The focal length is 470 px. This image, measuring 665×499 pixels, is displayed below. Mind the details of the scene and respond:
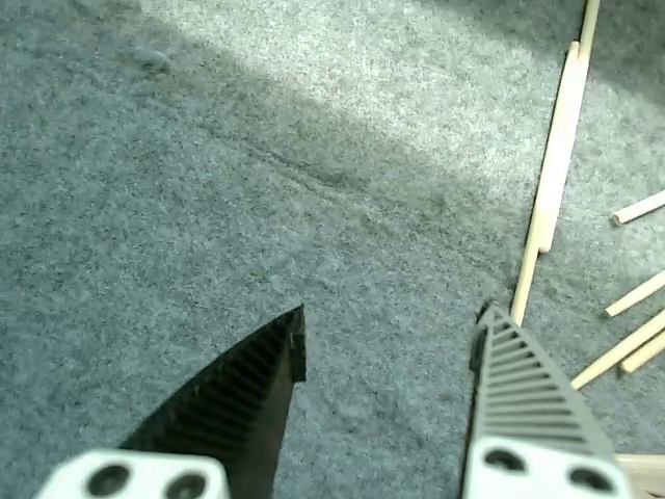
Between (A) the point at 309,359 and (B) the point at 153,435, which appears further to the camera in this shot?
(A) the point at 309,359

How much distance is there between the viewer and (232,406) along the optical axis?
9.5 cm

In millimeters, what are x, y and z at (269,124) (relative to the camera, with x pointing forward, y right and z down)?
(223, -30, -59)

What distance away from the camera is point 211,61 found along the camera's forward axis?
226 mm

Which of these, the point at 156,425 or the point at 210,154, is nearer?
the point at 156,425

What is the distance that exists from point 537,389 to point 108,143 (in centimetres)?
20.9

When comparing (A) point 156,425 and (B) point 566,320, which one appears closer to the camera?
(A) point 156,425

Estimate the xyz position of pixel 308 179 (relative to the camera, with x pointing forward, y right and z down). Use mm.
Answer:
(221, -12, -33)

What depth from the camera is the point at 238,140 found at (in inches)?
8.75

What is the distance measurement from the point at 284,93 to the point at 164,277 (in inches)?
4.05

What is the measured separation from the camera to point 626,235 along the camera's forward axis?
0.219 metres

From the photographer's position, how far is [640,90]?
0.226 m

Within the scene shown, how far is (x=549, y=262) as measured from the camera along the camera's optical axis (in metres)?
0.218

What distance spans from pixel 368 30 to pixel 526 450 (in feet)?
0.677

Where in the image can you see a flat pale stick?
(554, 179)

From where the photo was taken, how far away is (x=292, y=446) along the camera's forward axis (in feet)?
0.684

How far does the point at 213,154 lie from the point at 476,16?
0.470 feet

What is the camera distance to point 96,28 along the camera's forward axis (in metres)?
0.227
